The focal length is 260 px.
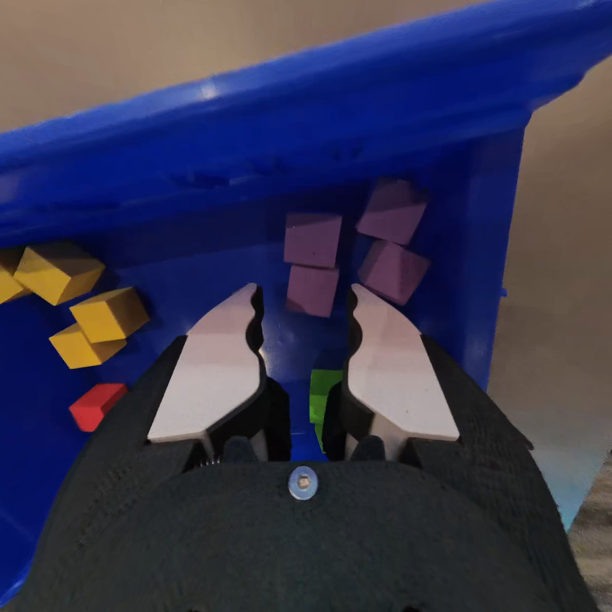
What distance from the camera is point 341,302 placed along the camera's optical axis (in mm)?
163

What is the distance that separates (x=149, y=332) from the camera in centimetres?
18.7

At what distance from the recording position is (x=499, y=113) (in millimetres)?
65

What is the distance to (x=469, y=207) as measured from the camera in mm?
93

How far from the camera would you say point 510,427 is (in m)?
0.062

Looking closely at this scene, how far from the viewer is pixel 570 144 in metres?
0.121

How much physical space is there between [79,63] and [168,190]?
0.108 metres

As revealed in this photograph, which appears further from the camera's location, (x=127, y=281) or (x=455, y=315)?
(x=127, y=281)

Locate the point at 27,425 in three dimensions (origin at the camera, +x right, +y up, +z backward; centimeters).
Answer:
(-18.7, -8.0, -17.2)

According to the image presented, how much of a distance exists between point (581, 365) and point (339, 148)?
0.212 metres

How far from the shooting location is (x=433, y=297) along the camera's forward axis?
12.6cm

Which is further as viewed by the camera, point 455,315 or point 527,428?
point 527,428

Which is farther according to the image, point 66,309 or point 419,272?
point 66,309

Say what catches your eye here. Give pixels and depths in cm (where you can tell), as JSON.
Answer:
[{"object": "red cube", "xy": [96, 405], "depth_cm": 18.6}, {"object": "green cube", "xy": [323, 397]}, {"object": "blue bin", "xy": [265, 132], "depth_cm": 5.5}]

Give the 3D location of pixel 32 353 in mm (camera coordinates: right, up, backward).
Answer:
(-187, -33, -176)

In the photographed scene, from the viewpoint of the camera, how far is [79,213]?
0.097 m

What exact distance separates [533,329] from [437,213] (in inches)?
4.45

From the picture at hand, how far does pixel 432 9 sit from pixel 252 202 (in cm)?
11.1
